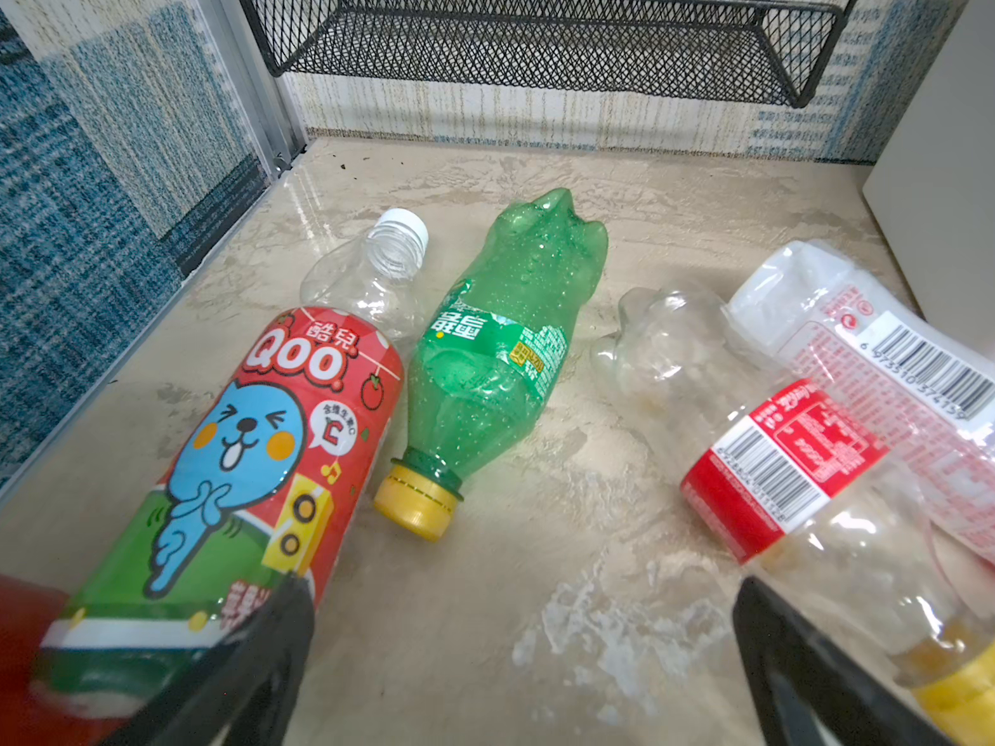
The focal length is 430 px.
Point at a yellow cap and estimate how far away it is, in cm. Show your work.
Pixel: (413, 501)
Edges: (382, 483), (449, 522)
Apparent span = √((449 − 382)² + (522 − 483)²) = 78 px
Real span ≈ 2.8 cm
Depth = focal length × real span ÷ apparent span = 430 × 2.8 ÷ 78 = 15.4 cm
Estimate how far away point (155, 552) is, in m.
0.11
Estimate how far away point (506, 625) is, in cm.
15.3
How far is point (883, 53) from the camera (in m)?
0.33
